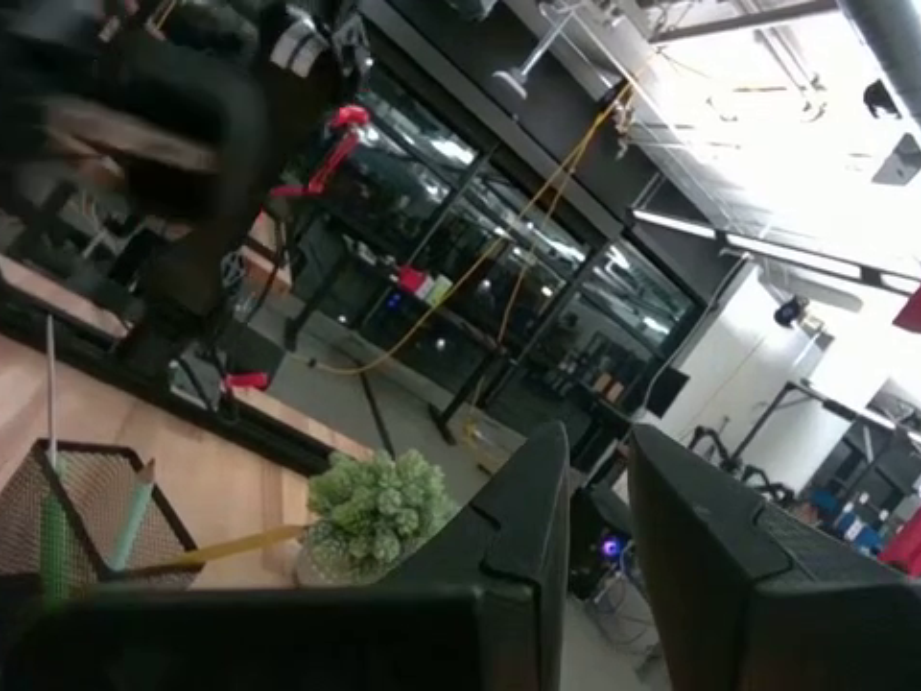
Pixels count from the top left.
[request] What's the range from the camera to the organizer at pixel (56, 528) (centimeters)?
[reply] 30.7cm.
[request] What's the range from the camera to the pale green pen at pixel (135, 515) (centimeters)?
[reply] 32.8cm.
[request] hmm, the pale green pen at pixel (135, 515)... left of my hand or right?
[reply] Left.
[request] Tell me the sideways offset of the organizer at pixel (56, 528) relative to the end effector. (in centimeters)
[reply] Left 25.7cm.
[request] Tell me whether the hand should shift up or down, as the wrist camera sees it, to point at the organizer at pixel (56, 528).
[reply] Down.
